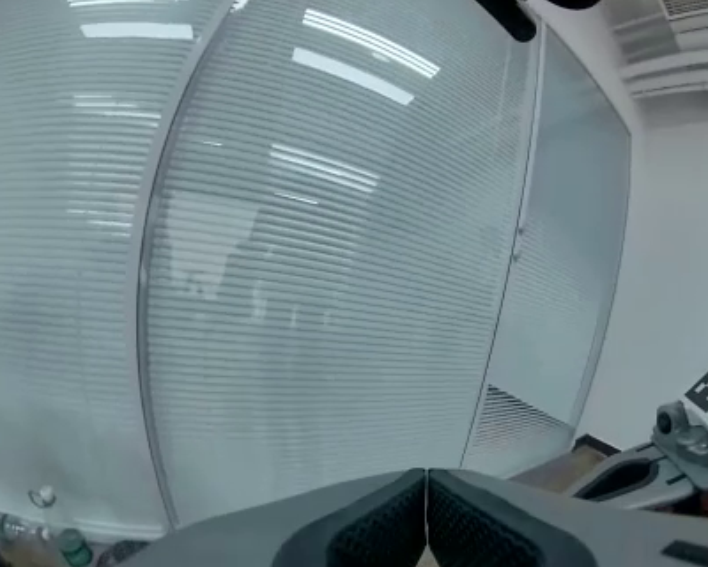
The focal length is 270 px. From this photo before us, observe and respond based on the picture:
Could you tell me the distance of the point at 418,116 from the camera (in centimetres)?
81.7

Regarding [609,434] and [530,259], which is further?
[609,434]

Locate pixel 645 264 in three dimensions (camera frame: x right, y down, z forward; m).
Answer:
(1.978, -0.252, 1.199)

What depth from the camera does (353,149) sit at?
0.77m

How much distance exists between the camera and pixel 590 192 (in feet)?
3.69

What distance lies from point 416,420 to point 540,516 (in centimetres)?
95.2

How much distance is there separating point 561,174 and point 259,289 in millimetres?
1379

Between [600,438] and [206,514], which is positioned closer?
[206,514]

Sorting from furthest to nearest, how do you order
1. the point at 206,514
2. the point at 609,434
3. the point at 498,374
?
1. the point at 609,434
2. the point at 498,374
3. the point at 206,514

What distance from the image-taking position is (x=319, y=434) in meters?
0.77

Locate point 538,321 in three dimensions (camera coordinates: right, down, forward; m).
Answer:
(0.850, 0.151, 1.036)

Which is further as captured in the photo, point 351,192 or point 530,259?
point 530,259

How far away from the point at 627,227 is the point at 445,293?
1.77 meters

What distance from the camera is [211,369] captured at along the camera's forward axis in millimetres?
692

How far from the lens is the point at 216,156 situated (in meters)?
0.67

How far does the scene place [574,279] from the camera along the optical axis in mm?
1112

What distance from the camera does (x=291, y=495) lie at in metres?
0.74

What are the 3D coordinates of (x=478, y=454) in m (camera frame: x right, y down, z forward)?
(0.554, 0.791, 0.977)

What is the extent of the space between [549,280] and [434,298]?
2.167 feet

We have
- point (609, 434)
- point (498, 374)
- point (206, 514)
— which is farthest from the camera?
point (609, 434)

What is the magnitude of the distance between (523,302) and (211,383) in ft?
3.84

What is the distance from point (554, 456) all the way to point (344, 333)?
1.78 metres

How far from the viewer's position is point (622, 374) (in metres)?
1.18
